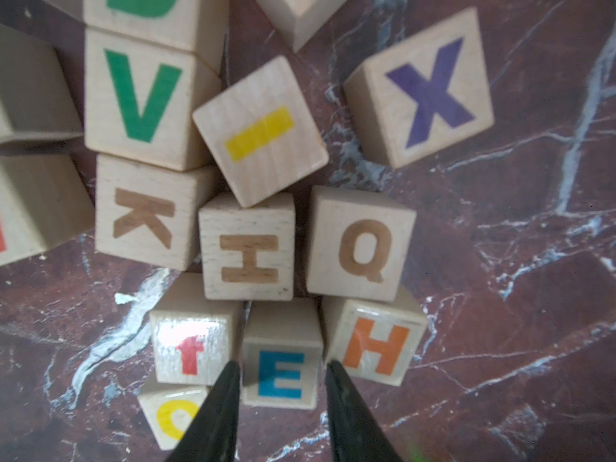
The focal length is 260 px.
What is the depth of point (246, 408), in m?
0.142
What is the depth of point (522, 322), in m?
0.123
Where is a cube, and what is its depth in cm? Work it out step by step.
Pixel: (416, 90)
Endpoints: (402, 41), (448, 145)
Size in pixels = sqrt((448 - 402)^2 + (145 - 41)^2) = 114 px
Actual size: about 2.9 cm
Distance from the camera = focal length * actual size / size in pixels = 260 * 2.9 / 114 = 6.6 cm
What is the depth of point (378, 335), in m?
0.091
